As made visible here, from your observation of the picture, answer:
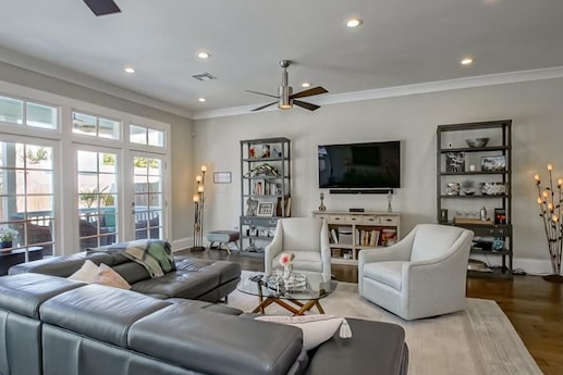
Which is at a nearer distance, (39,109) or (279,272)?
(279,272)

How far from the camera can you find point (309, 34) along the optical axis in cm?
343

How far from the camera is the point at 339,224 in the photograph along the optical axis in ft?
18.0

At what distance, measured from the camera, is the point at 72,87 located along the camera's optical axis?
15.2 feet

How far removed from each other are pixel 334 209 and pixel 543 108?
11.1ft

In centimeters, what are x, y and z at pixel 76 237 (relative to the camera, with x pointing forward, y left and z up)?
(468, 295, -72)

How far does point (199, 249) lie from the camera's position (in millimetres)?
6589

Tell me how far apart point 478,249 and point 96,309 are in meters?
4.91

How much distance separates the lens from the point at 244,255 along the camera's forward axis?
6085 millimetres

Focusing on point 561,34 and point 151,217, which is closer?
point 561,34

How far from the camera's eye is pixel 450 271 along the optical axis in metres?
3.25

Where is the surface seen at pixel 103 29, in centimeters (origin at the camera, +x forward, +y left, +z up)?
(329, 182, 161)

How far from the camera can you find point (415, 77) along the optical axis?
4.92 meters

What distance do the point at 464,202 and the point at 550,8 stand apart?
113 inches

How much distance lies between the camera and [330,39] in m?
3.56

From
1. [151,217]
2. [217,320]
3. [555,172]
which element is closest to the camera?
[217,320]

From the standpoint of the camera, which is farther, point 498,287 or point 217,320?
point 498,287

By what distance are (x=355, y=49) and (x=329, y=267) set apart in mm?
2619

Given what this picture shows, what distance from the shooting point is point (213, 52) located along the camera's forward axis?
3.90 metres

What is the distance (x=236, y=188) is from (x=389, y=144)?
10.1ft

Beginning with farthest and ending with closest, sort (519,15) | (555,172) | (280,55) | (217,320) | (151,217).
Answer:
1. (151,217)
2. (555,172)
3. (280,55)
4. (519,15)
5. (217,320)

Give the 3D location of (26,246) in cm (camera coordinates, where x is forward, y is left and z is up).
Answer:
(413, 325, -75)

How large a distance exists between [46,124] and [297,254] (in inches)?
149
